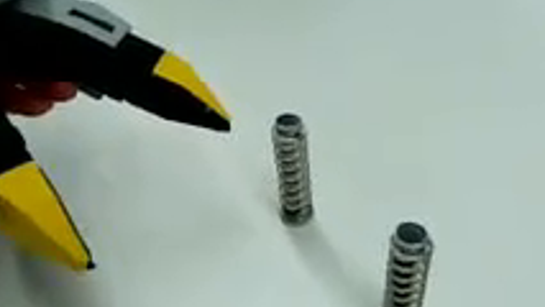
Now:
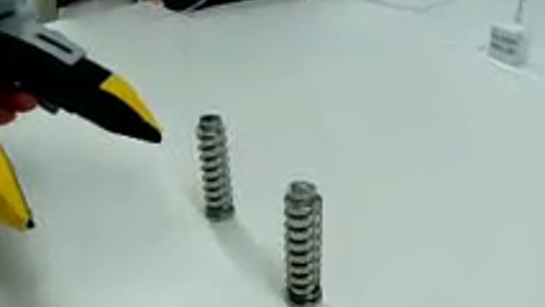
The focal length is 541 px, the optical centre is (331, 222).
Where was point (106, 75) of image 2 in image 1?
[158, 55]
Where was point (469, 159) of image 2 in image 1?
out of view
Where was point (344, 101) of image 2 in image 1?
[416, 59]
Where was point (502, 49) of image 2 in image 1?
out of view
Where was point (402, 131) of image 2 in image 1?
[484, 101]
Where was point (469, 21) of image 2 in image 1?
out of view
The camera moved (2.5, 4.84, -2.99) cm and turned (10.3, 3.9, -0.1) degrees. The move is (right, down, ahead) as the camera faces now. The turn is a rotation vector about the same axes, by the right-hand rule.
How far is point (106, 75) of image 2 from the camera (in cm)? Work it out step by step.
Match in image 1: (158, 55)
Lens distortion: too large to triangulate
Depth by eye ≈ 28.6 cm
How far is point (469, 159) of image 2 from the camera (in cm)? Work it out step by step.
Match in image 1: out of view, so can't triangulate
Depth by eye ≈ 35.1 cm
